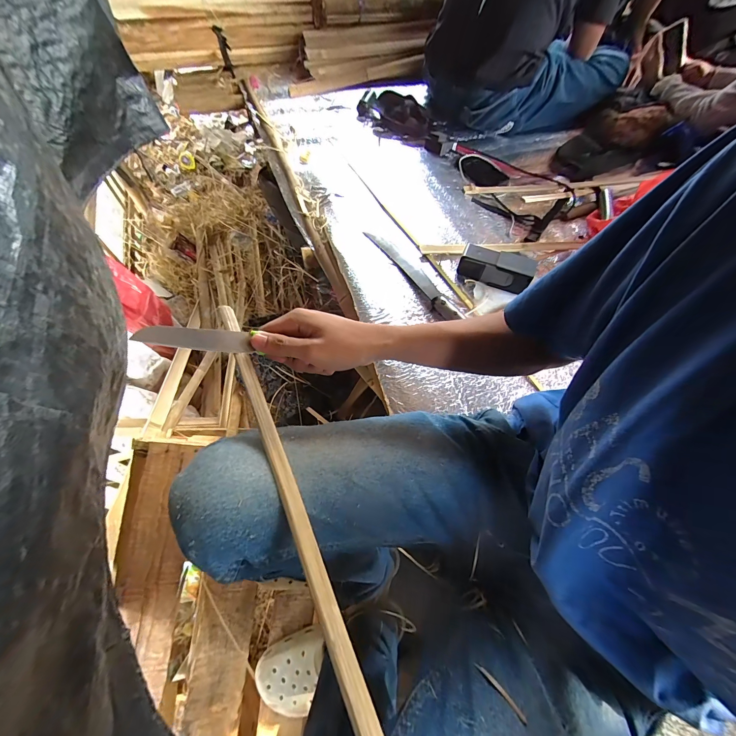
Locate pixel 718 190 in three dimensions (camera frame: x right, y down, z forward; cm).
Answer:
(18.5, -9.4, 16.4)

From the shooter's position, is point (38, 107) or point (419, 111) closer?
point (38, 107)

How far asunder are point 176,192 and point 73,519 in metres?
1.79

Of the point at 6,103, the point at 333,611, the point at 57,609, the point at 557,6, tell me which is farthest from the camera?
the point at 557,6

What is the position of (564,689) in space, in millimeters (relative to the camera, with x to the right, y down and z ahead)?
(164, 269, 259)

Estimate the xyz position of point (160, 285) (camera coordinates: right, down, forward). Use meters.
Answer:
(-0.783, -0.310, 1.168)

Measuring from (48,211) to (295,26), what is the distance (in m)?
1.32

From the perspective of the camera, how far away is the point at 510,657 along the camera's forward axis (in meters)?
0.28

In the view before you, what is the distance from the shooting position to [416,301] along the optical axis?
0.67 meters

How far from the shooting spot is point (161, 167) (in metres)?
1.69

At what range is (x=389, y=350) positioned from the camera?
31.5 cm

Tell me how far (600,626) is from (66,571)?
1.568 ft

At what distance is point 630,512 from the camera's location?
0.753 ft

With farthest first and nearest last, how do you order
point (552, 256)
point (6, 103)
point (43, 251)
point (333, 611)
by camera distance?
point (552, 256) → point (6, 103) → point (43, 251) → point (333, 611)

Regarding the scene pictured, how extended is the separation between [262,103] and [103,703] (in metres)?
1.52

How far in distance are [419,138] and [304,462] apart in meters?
1.13

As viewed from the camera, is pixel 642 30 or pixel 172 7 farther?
pixel 642 30

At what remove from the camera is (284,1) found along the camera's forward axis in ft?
3.81

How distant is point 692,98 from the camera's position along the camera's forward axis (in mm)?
950

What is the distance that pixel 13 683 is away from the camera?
220mm

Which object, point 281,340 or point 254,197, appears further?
point 254,197

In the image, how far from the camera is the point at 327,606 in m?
0.21

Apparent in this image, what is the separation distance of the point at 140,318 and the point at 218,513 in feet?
2.90
